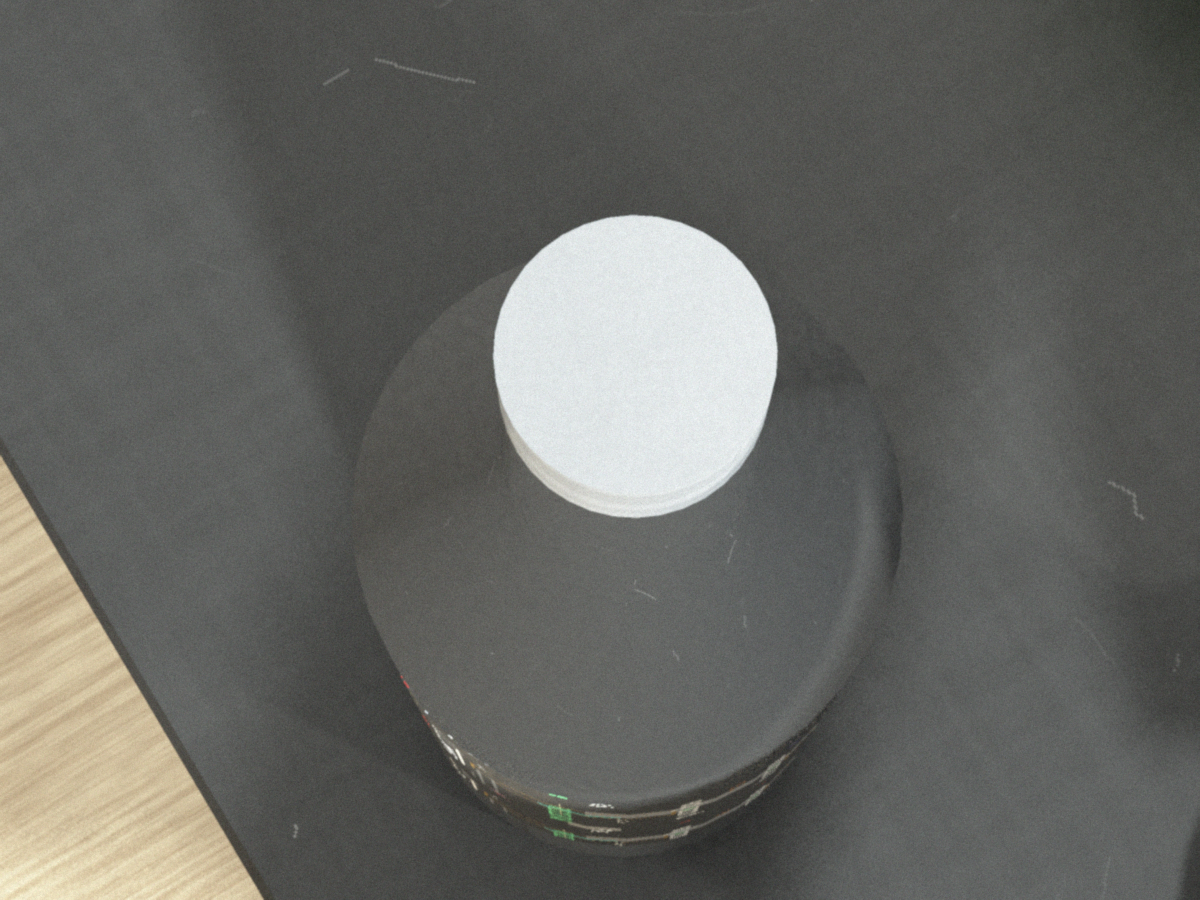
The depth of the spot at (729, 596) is 45 centimetres.
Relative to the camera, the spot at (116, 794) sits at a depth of 128 centimetres.
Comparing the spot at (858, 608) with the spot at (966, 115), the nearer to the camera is the spot at (858, 608).
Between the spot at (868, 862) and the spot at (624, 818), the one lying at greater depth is the spot at (868, 862).
